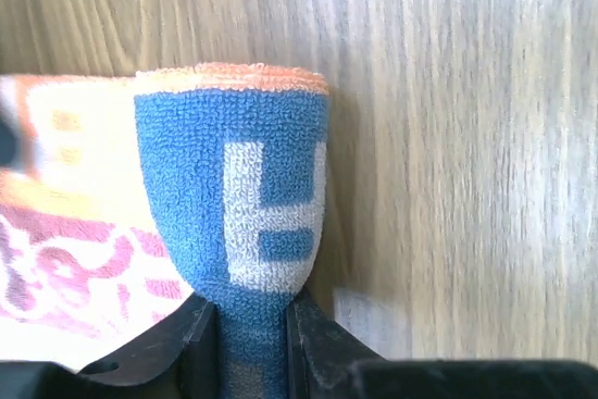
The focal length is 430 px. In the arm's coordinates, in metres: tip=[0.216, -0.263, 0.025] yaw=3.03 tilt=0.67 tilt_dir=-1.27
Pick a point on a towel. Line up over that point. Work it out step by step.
Towel: at (212, 147)
Spot straight below the gripper: (266, 272)
Gap right in the image ≈ 0.000 m
Gap up in the image ≈ 0.049 m
Image right, in the arm's axes = (cos(yaw), sin(yaw)) = (cos(3.03), sin(3.03)) = (-0.994, 0.111)
Image up, in the arm's axes = (-sin(yaw), cos(yaw)) = (-0.111, -0.994)
Move = gap right × image right + gap up × image up = 0.000 × (-0.994, 0.111) + 0.049 × (-0.111, -0.994) = (-0.005, -0.049) m
New position = tip + move = (0.216, -0.263) + (-0.005, -0.049) = (0.211, -0.312) m
Distance to move = √((-0.005)² + (-0.049)²) = 0.049 m
Already lined up (within 0.02 m)? 0.049 ≥ 0.02, so no
